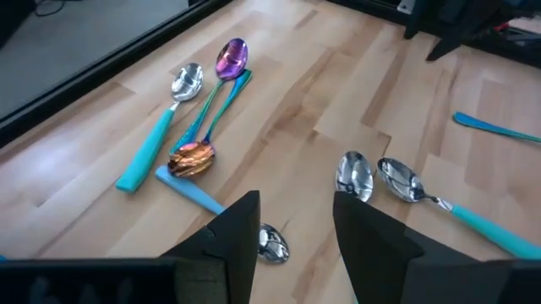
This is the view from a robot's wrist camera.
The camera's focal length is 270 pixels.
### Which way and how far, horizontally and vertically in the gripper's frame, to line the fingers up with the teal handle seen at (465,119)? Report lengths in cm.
24.2 cm to the right, then 2.3 cm down

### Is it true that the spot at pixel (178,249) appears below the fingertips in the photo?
yes

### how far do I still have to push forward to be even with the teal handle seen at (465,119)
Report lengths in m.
about 0.256 m

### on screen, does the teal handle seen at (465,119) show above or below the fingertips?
above

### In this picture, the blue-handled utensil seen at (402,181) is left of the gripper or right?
right

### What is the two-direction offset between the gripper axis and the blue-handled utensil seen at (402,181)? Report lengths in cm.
12.3 cm to the right, then 6.7 cm down

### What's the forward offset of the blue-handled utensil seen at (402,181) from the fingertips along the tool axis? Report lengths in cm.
about 15.9 cm

